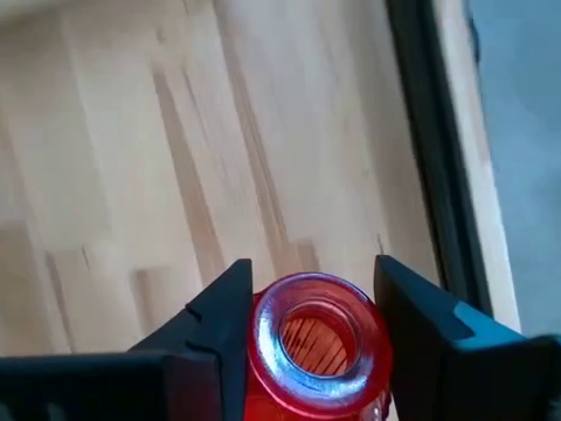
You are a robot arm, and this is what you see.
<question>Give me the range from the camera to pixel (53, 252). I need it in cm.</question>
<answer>Maybe 22.6 centimeters.</answer>
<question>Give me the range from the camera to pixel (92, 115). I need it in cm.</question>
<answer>Roughly 22.0 centimeters.</answer>
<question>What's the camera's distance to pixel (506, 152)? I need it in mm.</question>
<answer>1083 millimeters from the camera.</answer>
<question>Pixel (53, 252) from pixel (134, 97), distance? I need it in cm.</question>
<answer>I get 10.5 centimeters.</answer>
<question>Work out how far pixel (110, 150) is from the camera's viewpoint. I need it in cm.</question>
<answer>Depth: 22.2 centimeters.</answer>
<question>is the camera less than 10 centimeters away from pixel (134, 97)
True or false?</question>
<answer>False</answer>
